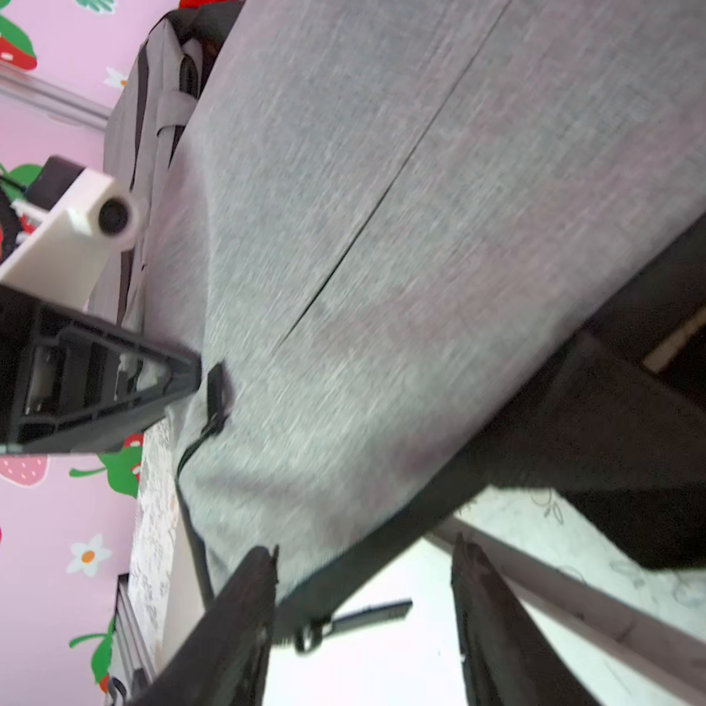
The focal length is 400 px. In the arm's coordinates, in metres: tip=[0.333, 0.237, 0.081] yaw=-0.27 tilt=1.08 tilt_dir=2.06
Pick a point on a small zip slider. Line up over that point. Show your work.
Small zip slider: pixel (382, 613)
Spot straight below the gripper: (518, 536)
Gap right in the picture ≈ -0.061 m
Gap up in the picture ≈ -0.038 m
Picture right, in the arm's axes = (cos(yaw), sin(yaw)) = (cos(-0.27), sin(-0.27)) = (0.964, -0.267)
Picture up, in the arm's axes = (-sin(yaw), cos(yaw)) = (0.267, 0.964)
Move = gap right · picture right + gap up · picture up = -0.061 · (0.964, -0.267) + (-0.038) · (0.267, 0.964) = (-0.069, -0.020) m
New position = tip + move = (0.333, 0.237) + (-0.069, -0.020) = (0.264, 0.217) m
Distance to move = √((-0.069)² + (-0.020)²) = 0.072 m
Lined up already (within 0.02 m)? 0.072 ≥ 0.02, so no
